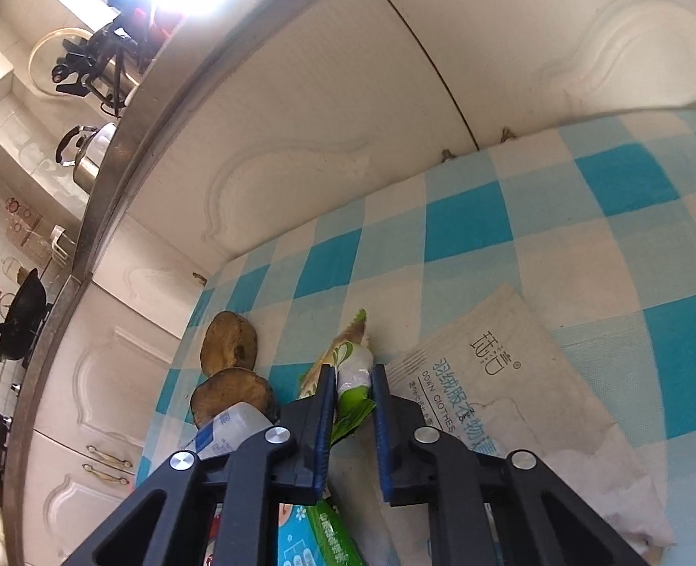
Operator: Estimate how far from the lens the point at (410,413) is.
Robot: approximately 92 millimeters
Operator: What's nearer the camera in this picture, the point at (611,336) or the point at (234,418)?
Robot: the point at (611,336)
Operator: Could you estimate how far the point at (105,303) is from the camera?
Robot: approximately 627 millimeters
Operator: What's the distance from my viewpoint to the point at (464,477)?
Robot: approximately 59 millimeters
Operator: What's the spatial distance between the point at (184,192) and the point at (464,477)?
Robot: approximately 372 millimeters
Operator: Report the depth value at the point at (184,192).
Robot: approximately 320 millimeters
